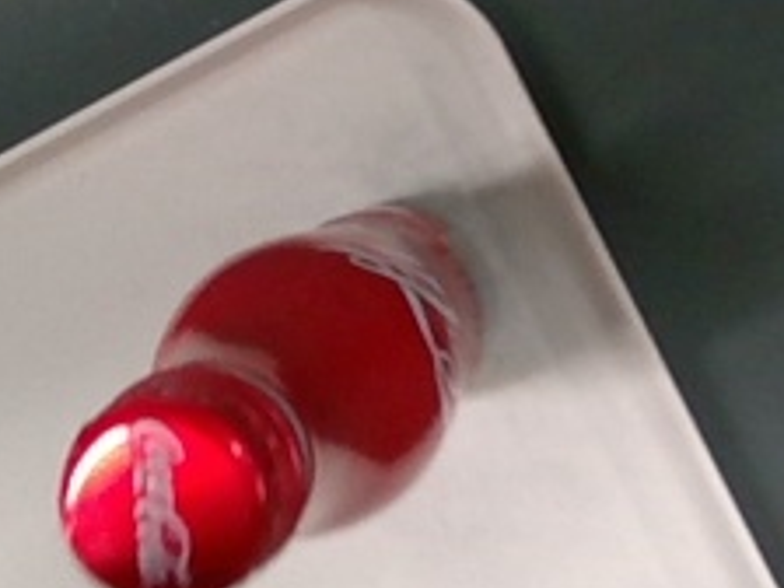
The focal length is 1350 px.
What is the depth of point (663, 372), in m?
0.328
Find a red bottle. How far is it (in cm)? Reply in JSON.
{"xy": [309, 369], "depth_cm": 20.1}
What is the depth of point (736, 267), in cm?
32.8
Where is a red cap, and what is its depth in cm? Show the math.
Position in the image: (194, 474)
Opposite edges: (95, 574), (276, 394)
Apparent span = √((276 - 95)² + (574 - 394)²) = 255 px
True span ≈ 3.1 cm
Distance = focal length × true span / apparent span = 1350 × 3.1 / 255 = 16.4 cm
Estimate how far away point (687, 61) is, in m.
0.326
